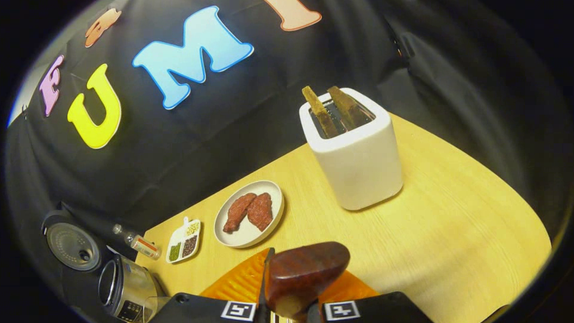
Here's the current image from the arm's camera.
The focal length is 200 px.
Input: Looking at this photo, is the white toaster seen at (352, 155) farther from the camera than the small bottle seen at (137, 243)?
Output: no
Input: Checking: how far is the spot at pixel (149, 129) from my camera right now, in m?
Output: 0.522 metres
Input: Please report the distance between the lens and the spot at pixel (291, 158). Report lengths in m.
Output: 0.553 metres
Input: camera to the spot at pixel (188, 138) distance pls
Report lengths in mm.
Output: 573 millimetres
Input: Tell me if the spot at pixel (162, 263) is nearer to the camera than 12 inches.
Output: no
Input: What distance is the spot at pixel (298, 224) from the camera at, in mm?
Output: 345 millimetres
